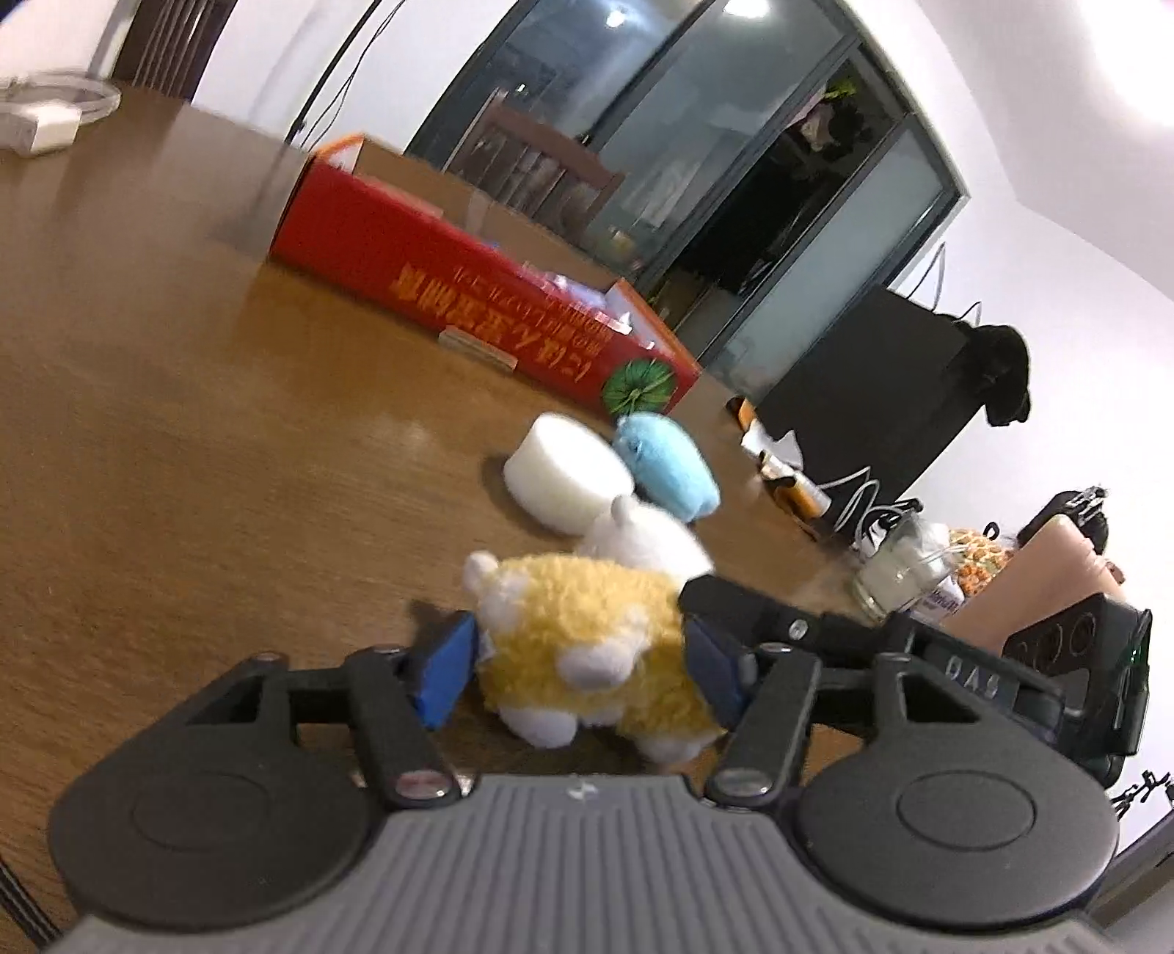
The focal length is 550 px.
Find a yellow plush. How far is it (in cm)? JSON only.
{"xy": [580, 641], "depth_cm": 13.6}
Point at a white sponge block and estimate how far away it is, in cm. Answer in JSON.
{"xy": [564, 475], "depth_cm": 24.7}
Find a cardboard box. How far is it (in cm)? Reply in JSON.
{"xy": [446, 256], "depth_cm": 29.7}
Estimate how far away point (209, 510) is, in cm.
14.3
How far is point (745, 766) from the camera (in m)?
0.06
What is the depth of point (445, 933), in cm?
3.7
